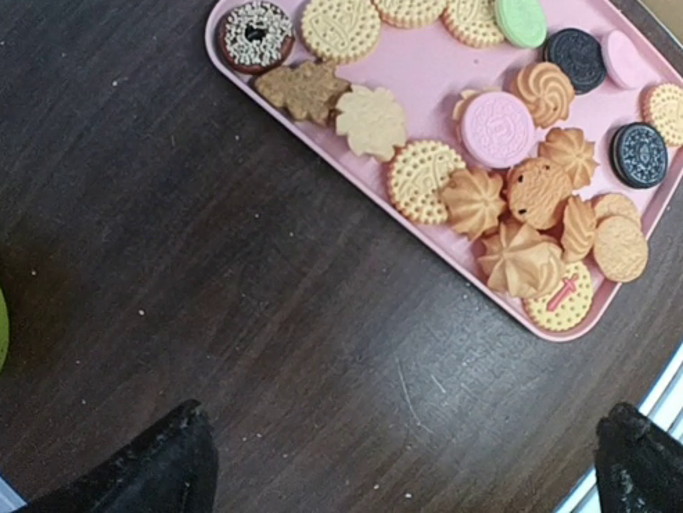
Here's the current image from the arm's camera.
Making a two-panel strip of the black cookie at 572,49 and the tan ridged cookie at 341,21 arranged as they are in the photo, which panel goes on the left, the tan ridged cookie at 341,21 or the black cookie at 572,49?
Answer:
the tan ridged cookie
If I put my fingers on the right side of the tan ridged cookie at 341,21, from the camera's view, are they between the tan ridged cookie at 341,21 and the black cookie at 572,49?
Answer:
yes
